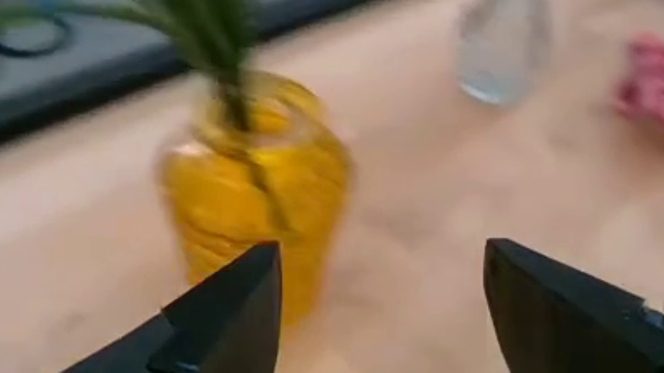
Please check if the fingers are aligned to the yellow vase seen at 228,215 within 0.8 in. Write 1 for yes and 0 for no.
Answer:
0
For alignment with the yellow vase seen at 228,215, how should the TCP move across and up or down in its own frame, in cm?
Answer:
left by 4.4 and down by 2.1
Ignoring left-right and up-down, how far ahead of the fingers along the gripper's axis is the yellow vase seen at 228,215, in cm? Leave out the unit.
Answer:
7.3
